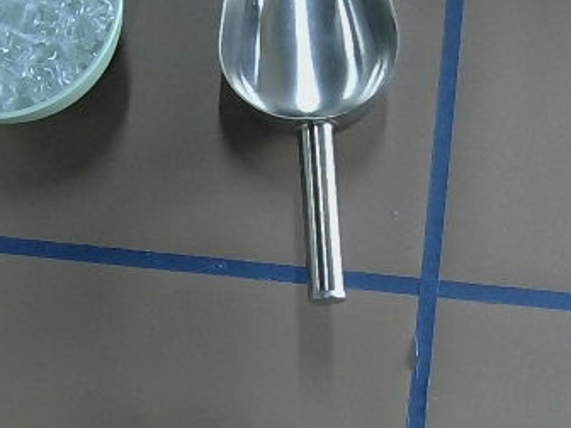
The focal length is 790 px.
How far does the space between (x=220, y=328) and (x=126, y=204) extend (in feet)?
0.298

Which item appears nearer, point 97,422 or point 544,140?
point 97,422

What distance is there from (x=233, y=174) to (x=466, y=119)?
0.138 meters

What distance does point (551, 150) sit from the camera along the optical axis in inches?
18.14

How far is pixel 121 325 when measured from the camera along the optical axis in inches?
17.44

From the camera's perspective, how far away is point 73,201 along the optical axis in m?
0.457

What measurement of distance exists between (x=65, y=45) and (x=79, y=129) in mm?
52

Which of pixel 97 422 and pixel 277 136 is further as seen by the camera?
pixel 277 136

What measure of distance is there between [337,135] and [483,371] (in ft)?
0.517

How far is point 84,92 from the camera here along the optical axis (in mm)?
426

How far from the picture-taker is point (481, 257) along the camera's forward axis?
449 millimetres

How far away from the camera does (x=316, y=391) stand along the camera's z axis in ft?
1.426

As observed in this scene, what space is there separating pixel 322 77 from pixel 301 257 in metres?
0.101

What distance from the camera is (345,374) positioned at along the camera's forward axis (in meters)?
0.436

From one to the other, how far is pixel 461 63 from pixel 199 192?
16.9cm

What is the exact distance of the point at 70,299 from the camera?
1.463 feet

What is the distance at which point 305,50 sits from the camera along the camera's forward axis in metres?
0.448

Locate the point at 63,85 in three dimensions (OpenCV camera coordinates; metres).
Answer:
(-0.120, -0.069, 0.429)

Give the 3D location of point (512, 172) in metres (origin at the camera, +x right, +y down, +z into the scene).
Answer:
(0.129, -0.023, 0.458)

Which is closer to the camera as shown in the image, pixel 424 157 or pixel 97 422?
pixel 97 422

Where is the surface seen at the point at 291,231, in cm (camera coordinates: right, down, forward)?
(0.3, 1.0, 45.3)
